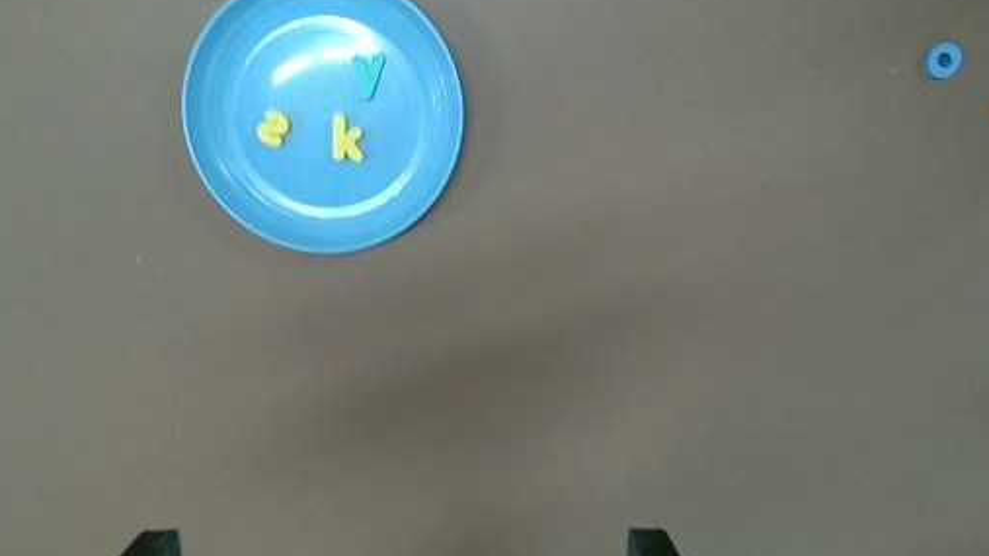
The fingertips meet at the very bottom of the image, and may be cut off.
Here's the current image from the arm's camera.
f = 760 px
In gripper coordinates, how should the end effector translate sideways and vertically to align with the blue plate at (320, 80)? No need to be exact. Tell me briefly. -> The gripper should go 86 mm left and 157 mm up.
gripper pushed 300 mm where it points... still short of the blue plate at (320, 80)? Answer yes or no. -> Yes
